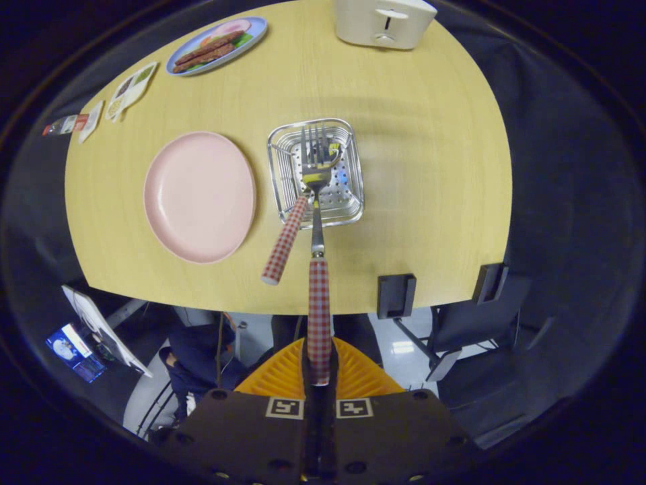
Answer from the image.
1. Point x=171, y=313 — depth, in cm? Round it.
137
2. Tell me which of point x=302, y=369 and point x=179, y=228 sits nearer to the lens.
point x=302, y=369
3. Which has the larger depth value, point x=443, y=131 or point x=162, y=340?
point x=162, y=340
